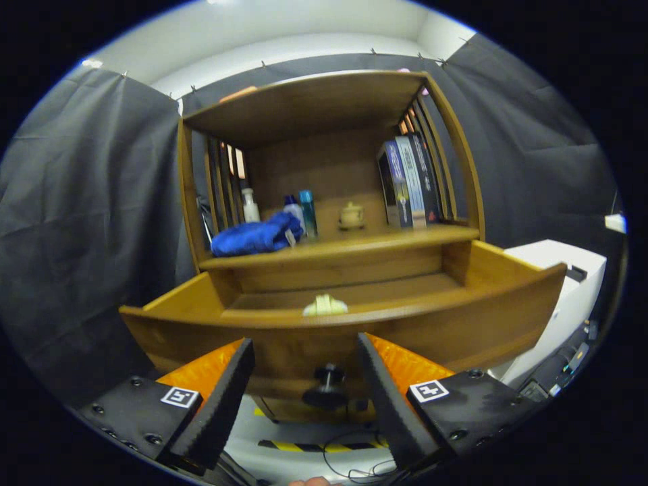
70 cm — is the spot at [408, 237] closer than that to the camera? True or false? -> True
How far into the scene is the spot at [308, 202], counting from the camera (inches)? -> 25.1 in
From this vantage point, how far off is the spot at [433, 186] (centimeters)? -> 49.3 cm
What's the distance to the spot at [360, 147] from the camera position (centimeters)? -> 67.9 cm
